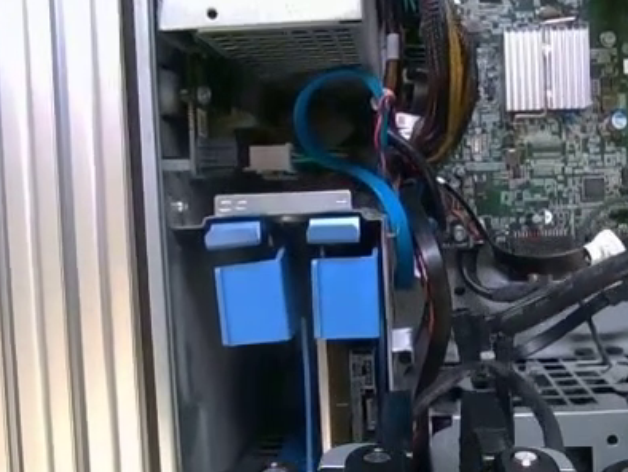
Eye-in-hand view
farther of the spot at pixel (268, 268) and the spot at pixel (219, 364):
spot at pixel (219, 364)
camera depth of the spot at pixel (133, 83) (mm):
195
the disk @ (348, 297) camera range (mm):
202
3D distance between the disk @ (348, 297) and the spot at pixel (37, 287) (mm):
247
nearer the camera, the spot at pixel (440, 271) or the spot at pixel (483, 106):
spot at pixel (440, 271)
